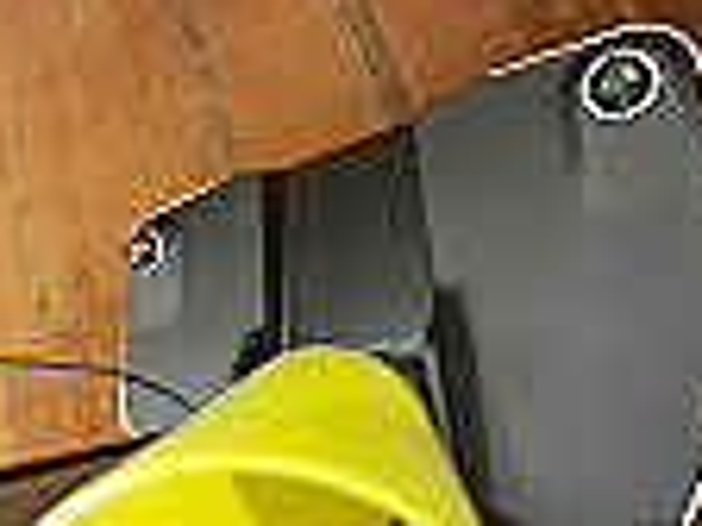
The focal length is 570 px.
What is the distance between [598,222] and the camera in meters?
0.449

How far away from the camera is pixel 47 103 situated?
1.283m

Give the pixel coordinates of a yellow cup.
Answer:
[291, 460]

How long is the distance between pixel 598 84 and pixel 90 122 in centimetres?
107.7

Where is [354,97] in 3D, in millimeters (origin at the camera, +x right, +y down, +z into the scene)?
(5, -259, 885)

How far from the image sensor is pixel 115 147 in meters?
1.155

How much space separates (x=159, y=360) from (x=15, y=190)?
0.905 m

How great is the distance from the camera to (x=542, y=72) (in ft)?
1.575

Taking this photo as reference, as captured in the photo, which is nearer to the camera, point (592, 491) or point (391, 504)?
point (391, 504)

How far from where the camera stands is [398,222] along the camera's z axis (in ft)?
1.780

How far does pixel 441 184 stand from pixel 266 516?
0.408 m

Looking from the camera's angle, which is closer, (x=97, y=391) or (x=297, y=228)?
(x=297, y=228)

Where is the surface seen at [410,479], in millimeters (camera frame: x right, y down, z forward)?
(10, 37, 95)

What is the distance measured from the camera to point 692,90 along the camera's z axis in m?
0.405

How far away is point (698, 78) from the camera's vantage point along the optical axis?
407 millimetres

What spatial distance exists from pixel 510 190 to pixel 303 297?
236 millimetres

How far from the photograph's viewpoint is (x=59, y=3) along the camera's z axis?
1.284m

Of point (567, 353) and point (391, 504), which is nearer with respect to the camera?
point (391, 504)
